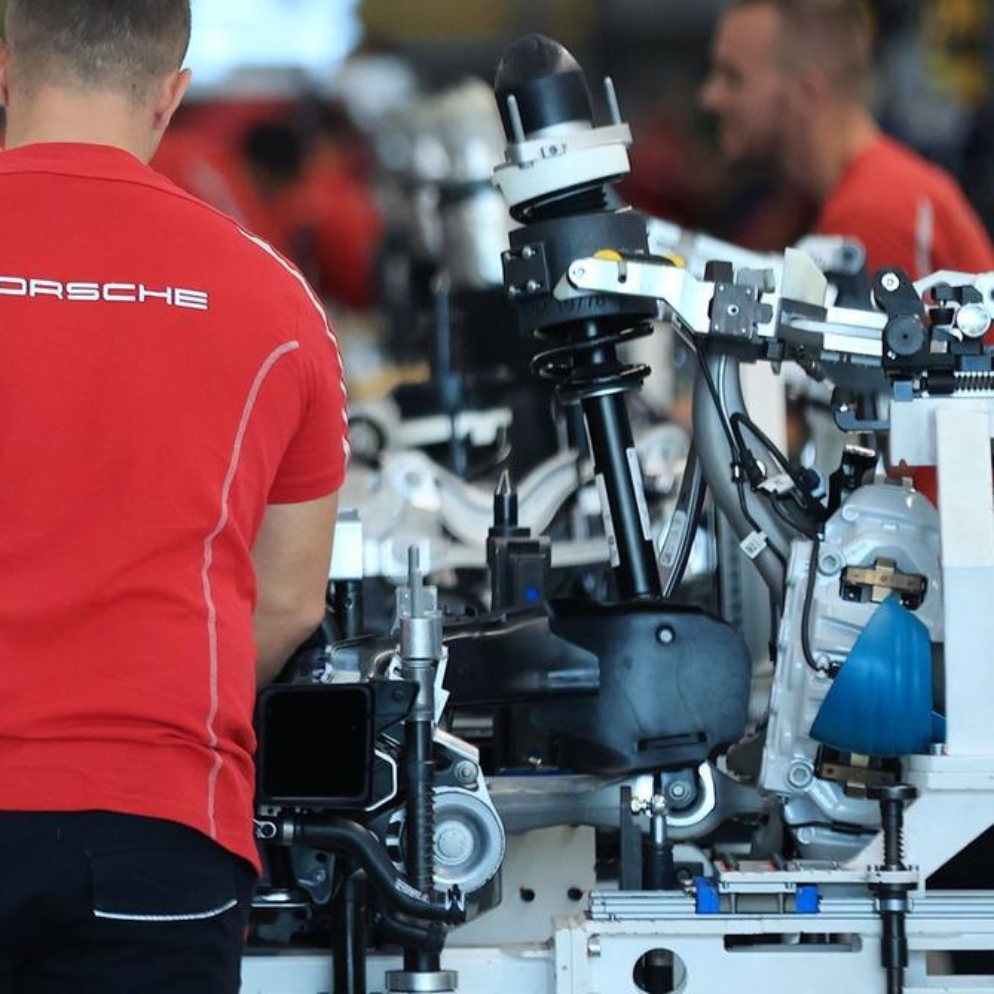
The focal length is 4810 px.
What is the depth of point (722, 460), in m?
8.01
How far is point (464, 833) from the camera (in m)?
7.27
